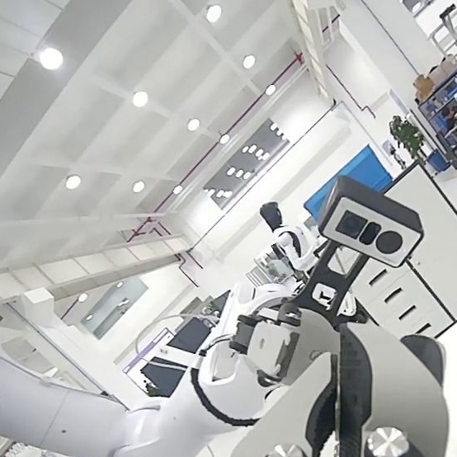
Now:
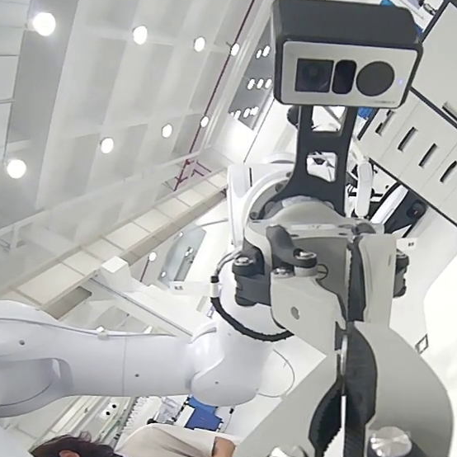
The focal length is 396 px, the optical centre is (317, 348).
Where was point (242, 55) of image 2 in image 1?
[229, 145]
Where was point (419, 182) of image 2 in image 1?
[362, 298]
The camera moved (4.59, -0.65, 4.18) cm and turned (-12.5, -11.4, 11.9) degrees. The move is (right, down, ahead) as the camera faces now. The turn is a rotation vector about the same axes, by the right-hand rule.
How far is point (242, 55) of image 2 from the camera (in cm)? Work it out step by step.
In image 1: (229, 145)
Lens distortion: too large to triangulate
Depth ≈ 515.4 cm
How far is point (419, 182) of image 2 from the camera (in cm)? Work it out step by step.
In image 1: (362, 298)
Lens distortion: small
Corrected for the turn = (362, 298) rotated by (12.5, 11.4, -11.9) degrees = (427, 184)
Disparity in x = 427 - 419 = 8 px, too small to triangulate
Depth ≈ 172.2 cm
